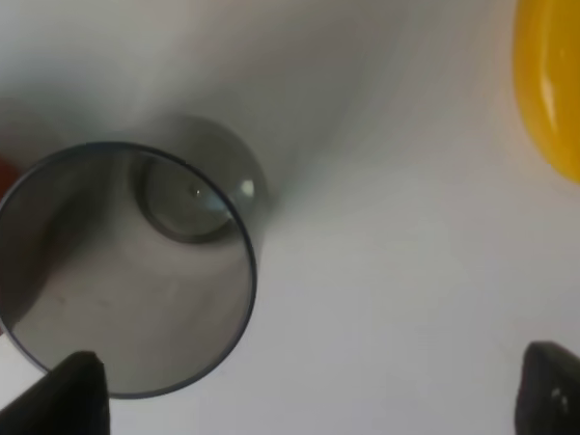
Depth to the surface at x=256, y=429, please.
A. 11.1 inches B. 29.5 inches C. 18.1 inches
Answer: A.
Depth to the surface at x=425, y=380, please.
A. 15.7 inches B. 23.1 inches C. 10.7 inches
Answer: C.
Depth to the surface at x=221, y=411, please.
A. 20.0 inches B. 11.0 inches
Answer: B.
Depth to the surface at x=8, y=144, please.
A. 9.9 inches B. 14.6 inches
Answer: A.
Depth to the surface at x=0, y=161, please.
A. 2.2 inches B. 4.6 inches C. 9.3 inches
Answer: C.
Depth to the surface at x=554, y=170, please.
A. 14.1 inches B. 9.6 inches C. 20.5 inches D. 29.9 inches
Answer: B.
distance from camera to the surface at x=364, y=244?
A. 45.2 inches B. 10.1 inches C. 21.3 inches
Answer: B.
